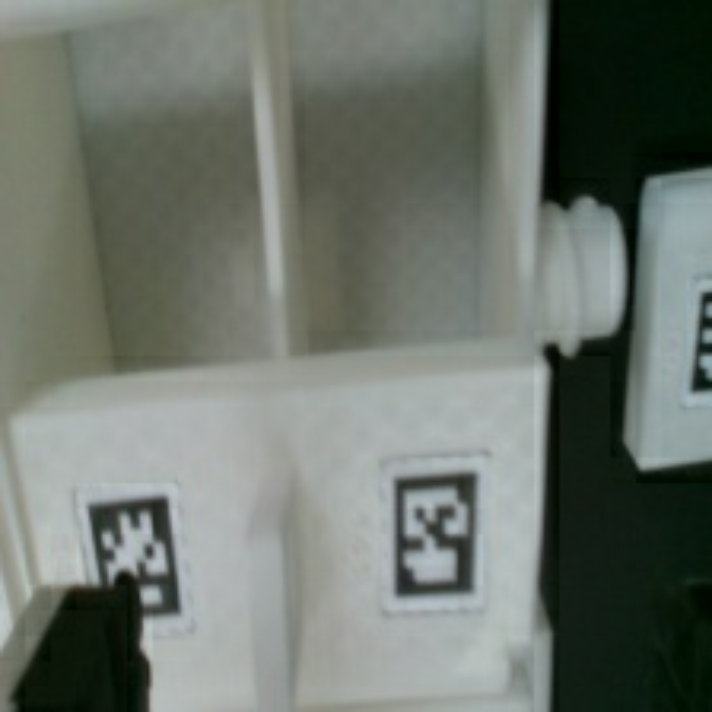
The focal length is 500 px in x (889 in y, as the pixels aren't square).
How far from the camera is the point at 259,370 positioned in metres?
0.120

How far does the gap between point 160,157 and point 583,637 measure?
182 mm

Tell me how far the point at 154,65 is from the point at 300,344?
6.4 centimetres

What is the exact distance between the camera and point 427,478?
0.387 ft

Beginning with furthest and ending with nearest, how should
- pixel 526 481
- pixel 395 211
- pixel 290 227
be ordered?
pixel 395 211 > pixel 290 227 > pixel 526 481

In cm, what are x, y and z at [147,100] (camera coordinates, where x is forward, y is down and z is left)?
(15.2, -4.2, 6.4)

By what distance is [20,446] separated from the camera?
0.376ft

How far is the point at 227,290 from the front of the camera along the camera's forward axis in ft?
0.540

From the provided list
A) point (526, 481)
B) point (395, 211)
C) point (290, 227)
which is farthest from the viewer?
point (395, 211)

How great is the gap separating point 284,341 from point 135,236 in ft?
0.220

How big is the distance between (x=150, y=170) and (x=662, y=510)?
0.624 feet

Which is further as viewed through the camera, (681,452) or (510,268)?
(681,452)

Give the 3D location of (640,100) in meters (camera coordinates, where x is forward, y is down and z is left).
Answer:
(0.155, -0.043, -0.086)

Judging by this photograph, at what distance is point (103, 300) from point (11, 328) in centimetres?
4.5

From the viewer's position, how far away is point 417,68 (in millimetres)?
151

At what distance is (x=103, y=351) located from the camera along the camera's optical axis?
0.532ft

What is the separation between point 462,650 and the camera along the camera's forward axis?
0.128 meters

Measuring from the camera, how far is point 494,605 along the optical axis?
0.411 feet

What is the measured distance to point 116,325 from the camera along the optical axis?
167 millimetres

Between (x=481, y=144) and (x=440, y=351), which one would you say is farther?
(x=481, y=144)

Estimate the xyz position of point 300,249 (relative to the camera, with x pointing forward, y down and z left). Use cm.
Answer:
(16.0, -1.8, 1.9)

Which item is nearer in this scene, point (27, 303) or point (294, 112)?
point (27, 303)

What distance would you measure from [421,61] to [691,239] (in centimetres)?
8.8
